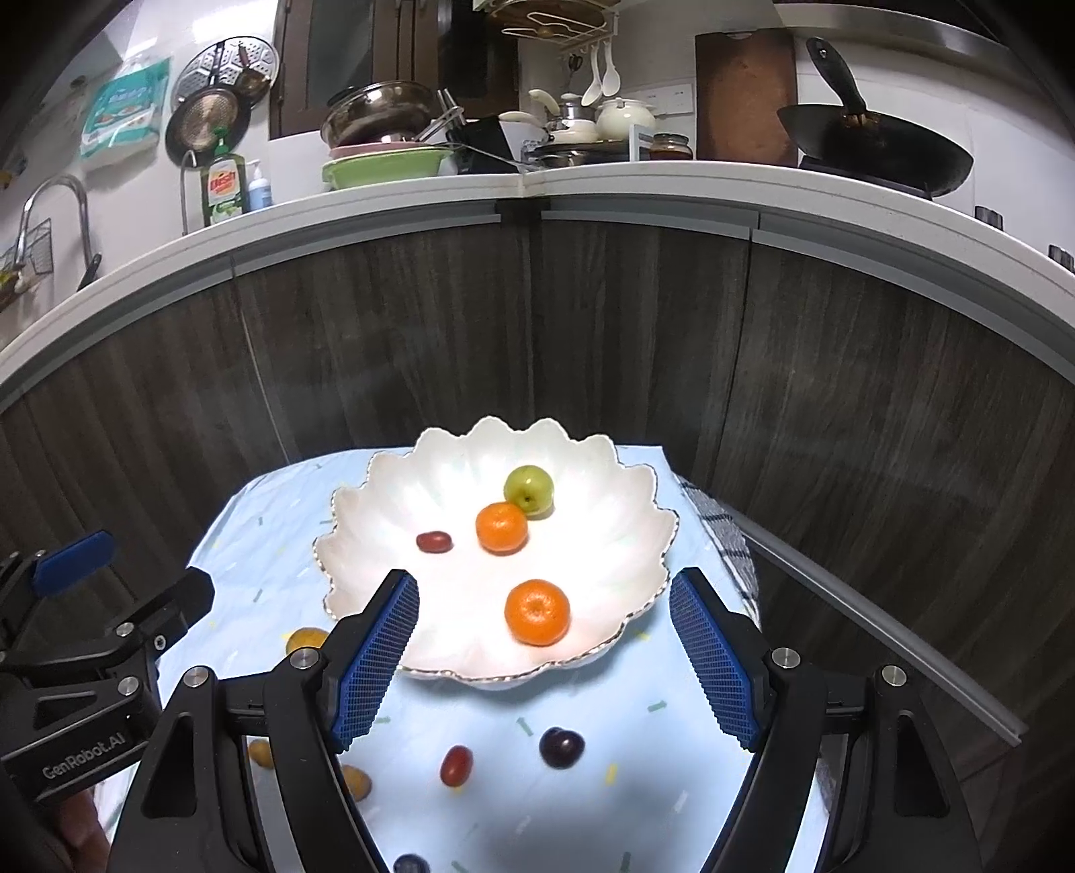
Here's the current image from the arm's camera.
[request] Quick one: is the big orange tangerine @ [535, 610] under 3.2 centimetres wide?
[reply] nope
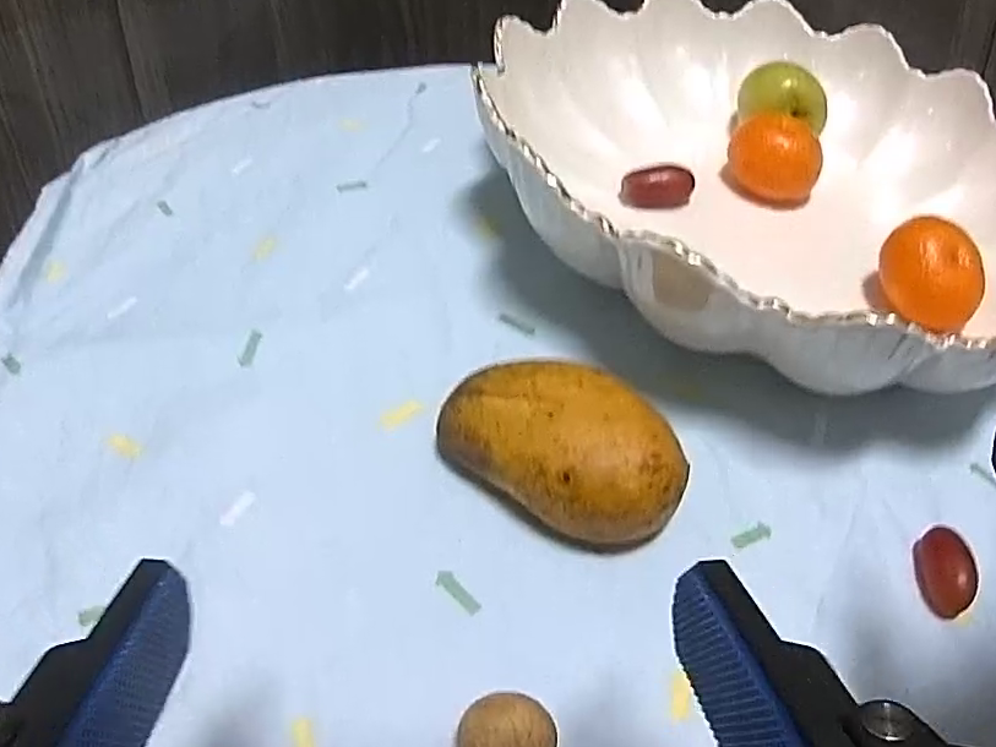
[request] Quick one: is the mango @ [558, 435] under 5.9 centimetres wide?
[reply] yep
